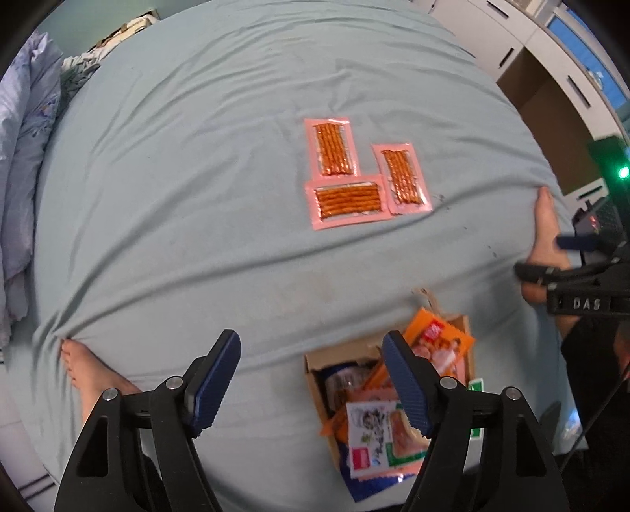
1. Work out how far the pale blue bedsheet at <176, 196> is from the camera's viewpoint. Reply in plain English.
Along the camera's viewing axis, the pale blue bedsheet at <176, 196> is 28.9 cm out.
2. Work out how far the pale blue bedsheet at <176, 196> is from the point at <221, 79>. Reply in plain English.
From the pale blue bedsheet at <176, 196> to the point at <221, 79> it is 24.6 cm.
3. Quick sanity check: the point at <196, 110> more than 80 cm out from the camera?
No.
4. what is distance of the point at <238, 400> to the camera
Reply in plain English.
The distance from the camera to the point at <238, 400> is 26.1 cm.
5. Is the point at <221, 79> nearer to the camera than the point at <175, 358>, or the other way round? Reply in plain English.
Between the point at <221, 79> and the point at <175, 358>, the nearer to the camera turns out to be the point at <175, 358>.
